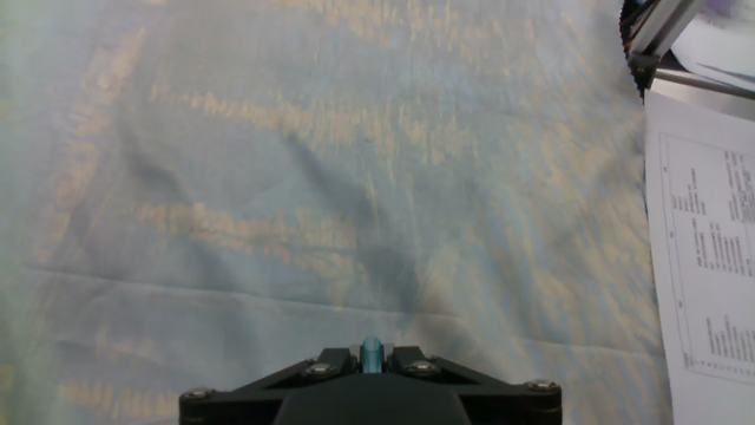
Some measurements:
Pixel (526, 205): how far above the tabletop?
0.000 meters

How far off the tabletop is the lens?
0.370 meters

